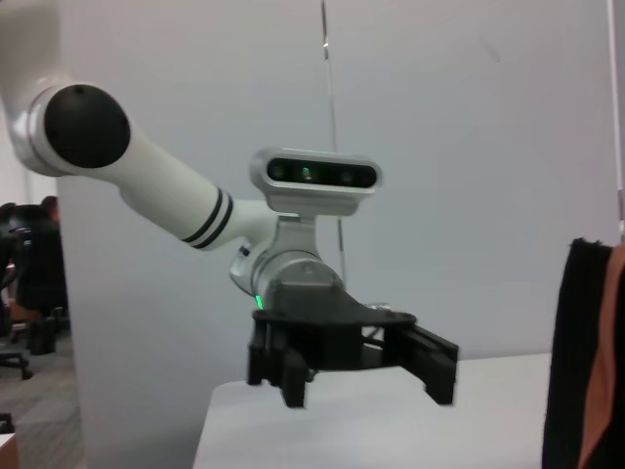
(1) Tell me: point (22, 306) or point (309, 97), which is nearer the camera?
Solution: point (309, 97)
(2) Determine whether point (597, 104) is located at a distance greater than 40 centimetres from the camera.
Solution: yes
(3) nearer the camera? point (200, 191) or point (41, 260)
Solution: point (200, 191)
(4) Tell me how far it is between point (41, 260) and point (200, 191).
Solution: 279.3 centimetres
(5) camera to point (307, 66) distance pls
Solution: 79.5 centimetres
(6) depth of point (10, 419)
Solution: 214.6 centimetres
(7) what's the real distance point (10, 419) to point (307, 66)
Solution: 195.2 centimetres
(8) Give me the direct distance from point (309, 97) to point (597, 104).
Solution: 39.8 centimetres
